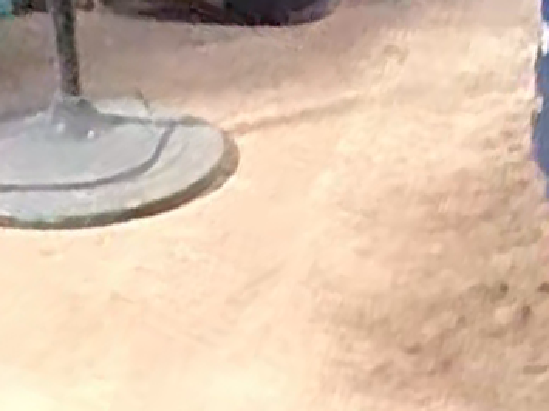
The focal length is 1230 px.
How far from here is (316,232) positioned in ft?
6.05

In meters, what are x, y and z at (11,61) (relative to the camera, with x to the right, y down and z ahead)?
(-0.491, -0.270, 2.321)

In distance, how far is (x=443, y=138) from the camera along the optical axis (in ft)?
6.67

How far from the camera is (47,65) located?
7.512ft

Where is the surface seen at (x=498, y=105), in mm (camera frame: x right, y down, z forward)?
(390, -173, 2128)

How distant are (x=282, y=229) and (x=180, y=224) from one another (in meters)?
0.16

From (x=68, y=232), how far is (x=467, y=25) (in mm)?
1034

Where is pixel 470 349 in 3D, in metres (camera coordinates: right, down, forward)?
(0.245, 0.180, 1.520)

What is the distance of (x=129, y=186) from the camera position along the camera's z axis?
189.2cm

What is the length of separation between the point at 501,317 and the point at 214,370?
391mm

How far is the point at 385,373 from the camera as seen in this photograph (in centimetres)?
146.3

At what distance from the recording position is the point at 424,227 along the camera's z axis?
1.84m

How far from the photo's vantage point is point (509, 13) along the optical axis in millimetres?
2536

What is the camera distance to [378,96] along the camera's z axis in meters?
2.29

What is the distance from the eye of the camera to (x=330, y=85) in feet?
7.68
